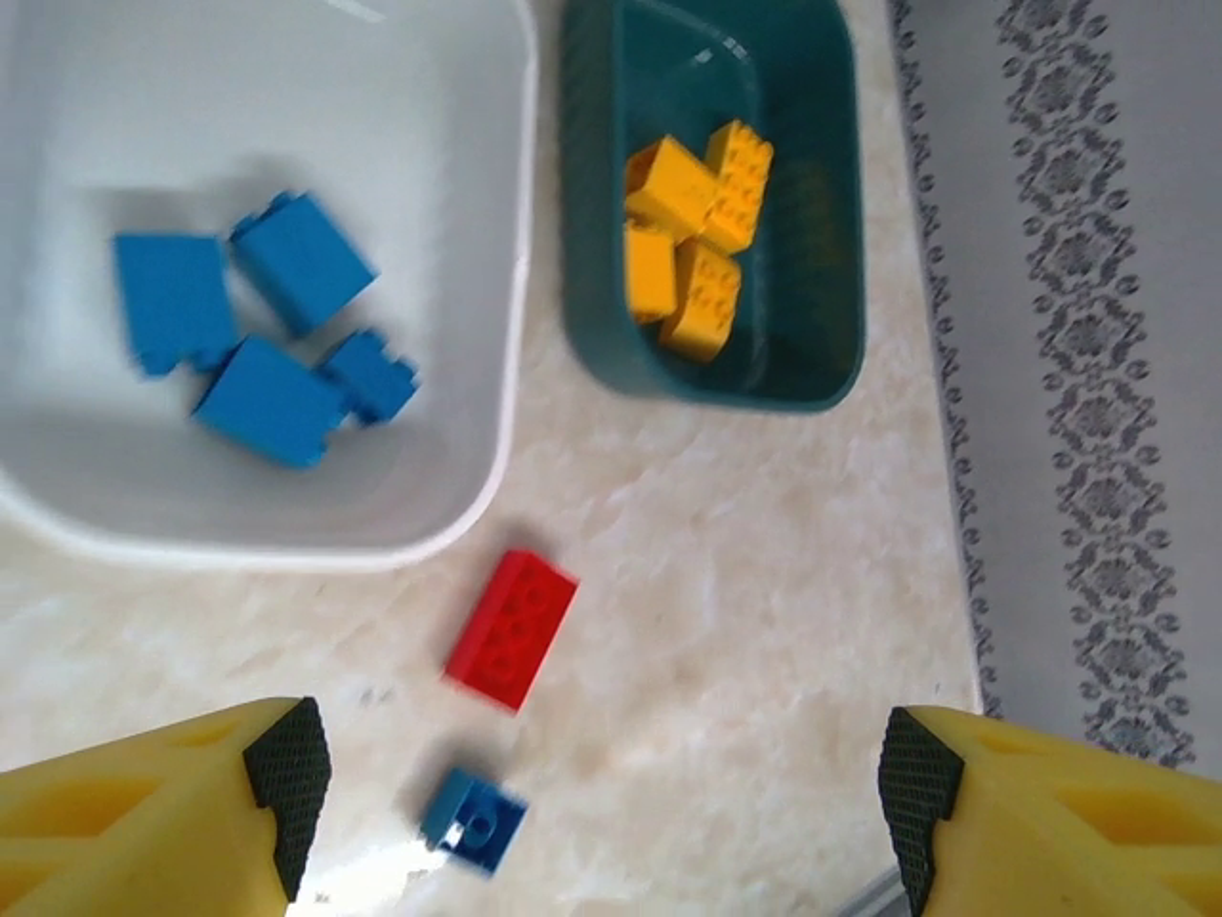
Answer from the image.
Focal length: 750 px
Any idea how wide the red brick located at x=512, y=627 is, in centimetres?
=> 3.6 cm, roughly.
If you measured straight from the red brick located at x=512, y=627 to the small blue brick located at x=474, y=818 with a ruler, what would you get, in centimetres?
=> It comes to 7.8 cm.
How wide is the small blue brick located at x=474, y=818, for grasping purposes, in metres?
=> About 0.038 m across.
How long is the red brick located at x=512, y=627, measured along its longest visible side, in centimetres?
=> It measures roughly 6.3 cm.
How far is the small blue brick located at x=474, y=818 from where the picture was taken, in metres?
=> It's 0.306 m away.
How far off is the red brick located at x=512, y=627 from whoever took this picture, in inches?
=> Depth: 12.7 in.
